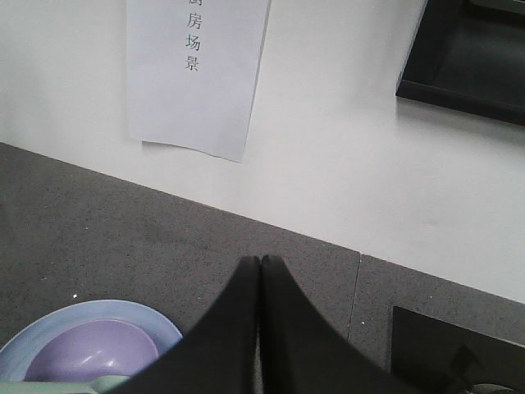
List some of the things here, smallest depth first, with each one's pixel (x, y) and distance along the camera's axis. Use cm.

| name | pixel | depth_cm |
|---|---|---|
| light blue plate | [15, 356] | 46.6 |
| purple bowl | [91, 350] | 47.6 |
| black range hood | [467, 56] | 48.5 |
| white paper sign | [193, 65] | 64.6 |

